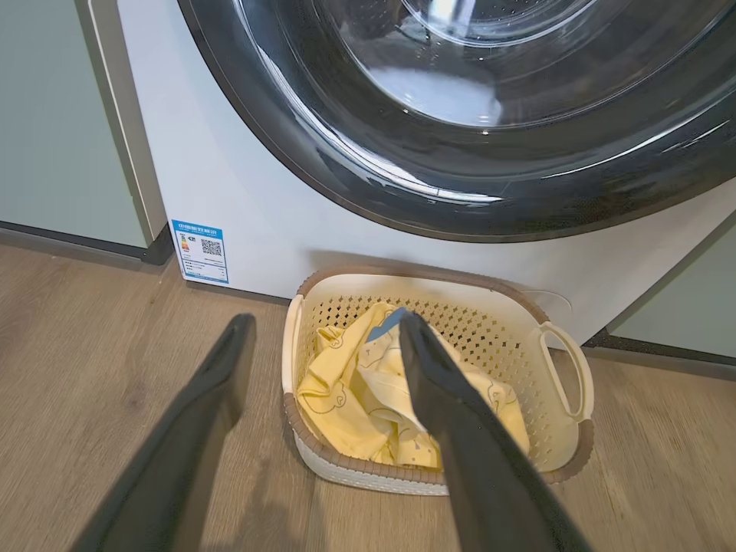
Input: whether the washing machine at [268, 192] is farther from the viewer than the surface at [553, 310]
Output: no
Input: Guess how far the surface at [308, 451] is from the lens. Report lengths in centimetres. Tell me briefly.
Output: About 32.4 centimetres from the camera.
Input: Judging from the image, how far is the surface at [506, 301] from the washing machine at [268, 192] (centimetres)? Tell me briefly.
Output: Roughly 30.4 centimetres.
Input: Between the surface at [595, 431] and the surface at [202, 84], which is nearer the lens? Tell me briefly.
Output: The surface at [202, 84], I think.
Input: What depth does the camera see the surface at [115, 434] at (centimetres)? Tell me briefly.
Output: Somewhere near 41.2 centimetres.
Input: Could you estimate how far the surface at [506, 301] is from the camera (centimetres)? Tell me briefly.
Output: Its depth is about 46.4 centimetres.
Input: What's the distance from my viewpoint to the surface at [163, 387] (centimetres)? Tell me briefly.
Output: Looks like 45.7 centimetres.
